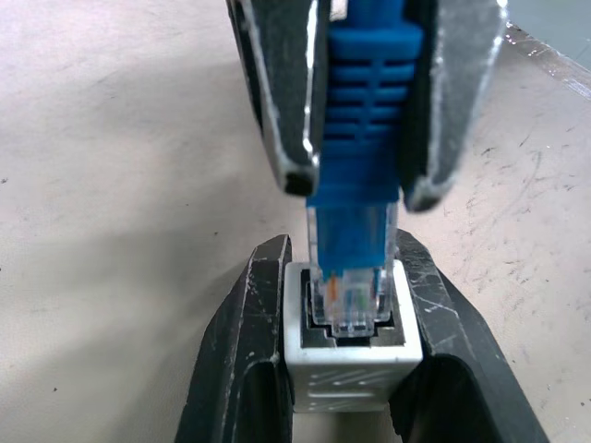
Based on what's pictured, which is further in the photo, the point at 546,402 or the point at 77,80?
the point at 77,80

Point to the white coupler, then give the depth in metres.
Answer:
(351, 354), 0.060 metres

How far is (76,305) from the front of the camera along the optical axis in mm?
95

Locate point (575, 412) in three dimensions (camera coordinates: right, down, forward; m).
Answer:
(0.061, 0.041, 0.079)

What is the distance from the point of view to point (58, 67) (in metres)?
0.169

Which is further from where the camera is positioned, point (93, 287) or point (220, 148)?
point (220, 148)

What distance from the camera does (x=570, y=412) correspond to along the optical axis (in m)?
0.078

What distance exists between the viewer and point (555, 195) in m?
0.119

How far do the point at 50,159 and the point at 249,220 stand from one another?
0.080 m

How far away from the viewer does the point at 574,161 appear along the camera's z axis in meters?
0.128

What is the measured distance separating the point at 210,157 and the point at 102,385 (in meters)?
0.080

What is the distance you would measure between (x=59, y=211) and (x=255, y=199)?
63 mm

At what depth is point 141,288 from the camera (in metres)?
0.098

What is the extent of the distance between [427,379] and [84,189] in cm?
11.7

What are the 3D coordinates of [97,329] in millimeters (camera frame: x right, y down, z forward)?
(-50, 27, 91)

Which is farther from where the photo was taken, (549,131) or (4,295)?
(549,131)

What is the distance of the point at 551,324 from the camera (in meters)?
0.091

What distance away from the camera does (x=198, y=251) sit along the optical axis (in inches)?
4.18
